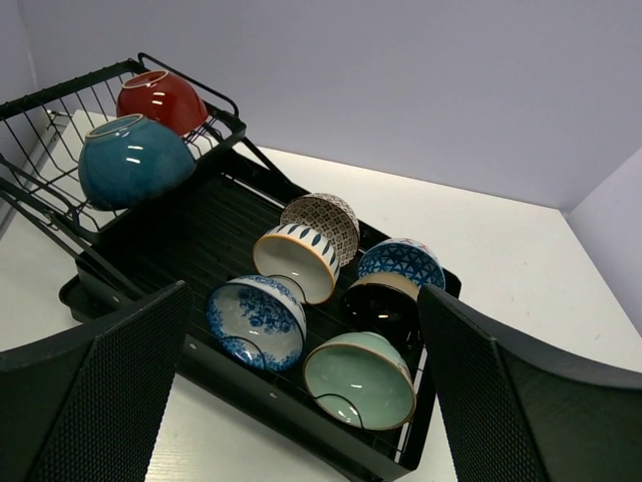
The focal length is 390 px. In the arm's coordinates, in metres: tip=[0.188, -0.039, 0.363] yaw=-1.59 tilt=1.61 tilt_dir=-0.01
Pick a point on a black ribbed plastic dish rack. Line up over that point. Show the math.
Black ribbed plastic dish rack: at (193, 235)
Going straight down, the gripper lands at: (205, 477)
Gap right in the image ≈ -0.079 m
Gap up in the image ≈ 0.293 m
Image right, in the arm's axes = (cos(yaw), sin(yaw)) = (cos(-1.59), sin(-1.59)) = (-0.019, -1.000)
Image up, in the arm's axes = (-sin(yaw), cos(yaw)) = (1.000, -0.019)
Move = gap right · image right + gap up · image up = -0.079 · (-0.019, -1.000) + 0.293 · (1.000, -0.019) = (0.295, 0.073) m
New position = tip + move = (0.188, -0.039) + (0.295, 0.073) = (0.483, 0.034) m
Distance to move = √(0.295² + 0.073²) = 0.304 m
Lined up already (within 0.02 m)? 0.304 ≥ 0.02, so no
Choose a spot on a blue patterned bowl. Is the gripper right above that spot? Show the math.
Blue patterned bowl: at (404, 256)
Going straight down, the gripper lands at: (205, 477)
Gap right in the image ≈ 0.190 m
Gap up in the image ≈ 0.238 m
Image right, in the arm's axes = (cos(yaw), sin(yaw)) = (cos(-1.59), sin(-1.59)) = (-0.019, -1.000)
Image up, in the arm's axes = (-sin(yaw), cos(yaw)) = (1.000, -0.019)
Move = gap right · image right + gap up · image up = 0.190 · (-0.019, -1.000) + 0.238 · (1.000, -0.019) = (0.234, -0.195) m
New position = tip + move = (0.188, -0.039) + (0.234, -0.195) = (0.422, -0.234) m
Distance to move = √(0.234² + (-0.195)²) = 0.305 m
Lined up (within 0.02 m)? 0.305 ≥ 0.02, so no
